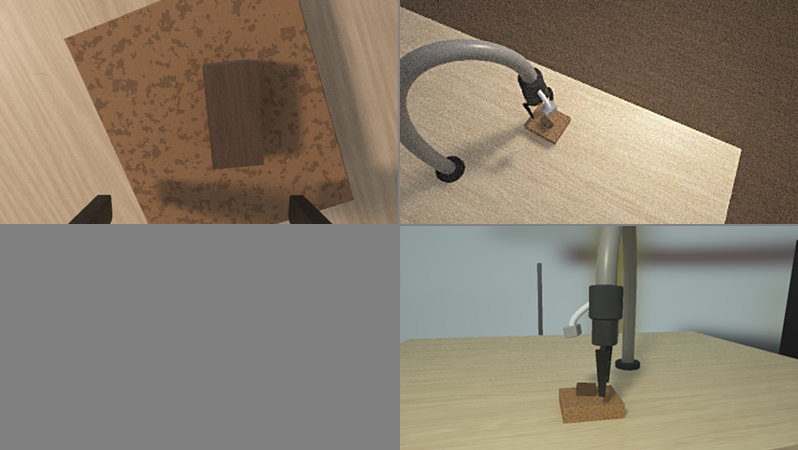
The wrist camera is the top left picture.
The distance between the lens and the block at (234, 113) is 11.4 cm.
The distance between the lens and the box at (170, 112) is 14.0 cm.
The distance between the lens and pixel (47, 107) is 17.5 cm.
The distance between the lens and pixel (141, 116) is 14.0 cm.
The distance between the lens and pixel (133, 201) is 18.8 cm.
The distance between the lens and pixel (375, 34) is 16.2 cm.
